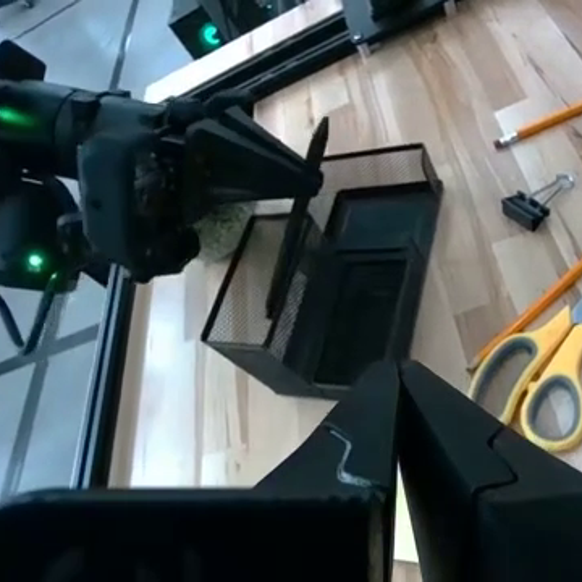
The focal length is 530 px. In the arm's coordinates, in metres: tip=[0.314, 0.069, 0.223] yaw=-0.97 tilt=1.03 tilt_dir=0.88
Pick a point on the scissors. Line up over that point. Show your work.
Scissors: pixel (532, 366)
Spot straight below the gripper: (561, 557)
Error right in the picture ≈ 0.007 m, ignoring height (the point only appears left of the landing spot because of the viewpoint)
Error up in the picture ≈ 0.109 m
Picture right, in the arm's axes = (cos(yaw), sin(yaw)) = (cos(-0.97), sin(-0.97)) = (0.565, -0.825)
Picture up, in the arm's axes = (-sin(yaw), cos(yaw)) = (0.825, 0.565)
Move = error right × picture right + error up × picture up = 0.007 × (0.565, -0.825) + 0.109 × (0.825, 0.565) = (0.094, 0.056) m
New position = tip + move = (0.314, 0.069) + (0.094, 0.056) = (0.408, 0.125) m
Length of the move = √(0.094² + 0.056²) = 0.109 m
Already lined up (within 0.02 m)? 0.109 ≥ 0.02, so no
